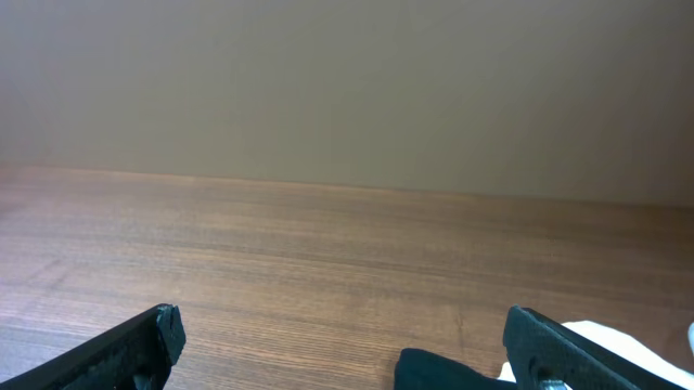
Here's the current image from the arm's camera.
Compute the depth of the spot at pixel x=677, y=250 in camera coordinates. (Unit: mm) 469 mm.
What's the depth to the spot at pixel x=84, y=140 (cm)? Somewhere near 66.9 cm.
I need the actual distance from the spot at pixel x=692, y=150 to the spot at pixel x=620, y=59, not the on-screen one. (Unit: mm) Close to 193 mm.
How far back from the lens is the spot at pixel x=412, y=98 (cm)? Looks like 55.2 cm.
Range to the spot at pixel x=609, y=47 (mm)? About 487 mm from the camera.
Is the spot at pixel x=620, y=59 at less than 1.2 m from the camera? Yes
